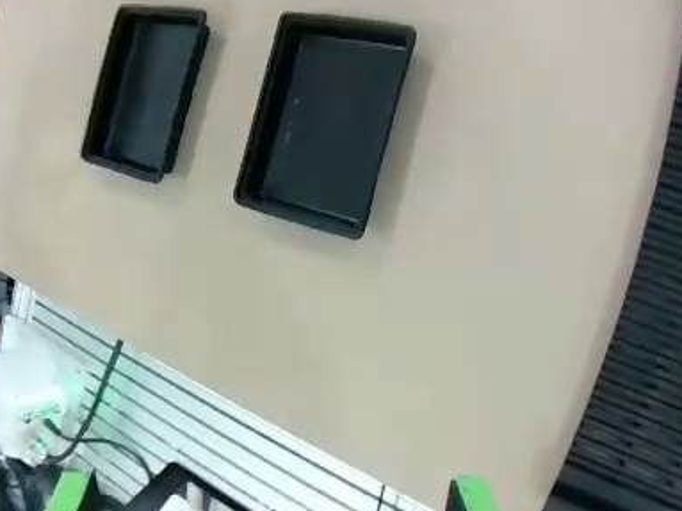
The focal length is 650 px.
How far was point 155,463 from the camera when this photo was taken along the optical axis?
870 millimetres

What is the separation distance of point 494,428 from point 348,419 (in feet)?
0.453

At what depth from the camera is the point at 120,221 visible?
2.332ft

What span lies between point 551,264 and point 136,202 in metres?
0.454

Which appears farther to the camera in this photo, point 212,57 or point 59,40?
point 59,40

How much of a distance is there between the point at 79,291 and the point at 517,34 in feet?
1.897

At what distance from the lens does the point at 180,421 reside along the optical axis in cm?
84.6

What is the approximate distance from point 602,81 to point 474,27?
119 millimetres

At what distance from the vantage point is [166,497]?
31.22 inches

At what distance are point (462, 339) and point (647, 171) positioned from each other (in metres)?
0.206

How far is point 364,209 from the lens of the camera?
53.5 cm

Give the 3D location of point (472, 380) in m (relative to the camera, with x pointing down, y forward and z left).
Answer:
(0.102, 0.521, -0.112)

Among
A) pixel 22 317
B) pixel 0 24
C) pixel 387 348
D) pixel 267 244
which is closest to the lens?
pixel 387 348

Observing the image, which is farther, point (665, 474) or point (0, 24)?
point (0, 24)

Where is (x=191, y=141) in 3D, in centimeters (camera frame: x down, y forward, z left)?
(-12.3, 66.2, 15.7)

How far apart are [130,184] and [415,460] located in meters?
0.436

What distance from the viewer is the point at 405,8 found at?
553 millimetres

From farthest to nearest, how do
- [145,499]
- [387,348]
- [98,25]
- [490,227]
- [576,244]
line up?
1. [145,499]
2. [98,25]
3. [387,348]
4. [490,227]
5. [576,244]

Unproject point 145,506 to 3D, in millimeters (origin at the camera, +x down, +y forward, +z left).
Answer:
(336, 780, 258)

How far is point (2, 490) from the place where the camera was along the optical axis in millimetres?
1018

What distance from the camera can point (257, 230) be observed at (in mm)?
621

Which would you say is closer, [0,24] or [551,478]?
[551,478]

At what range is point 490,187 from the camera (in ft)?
1.700
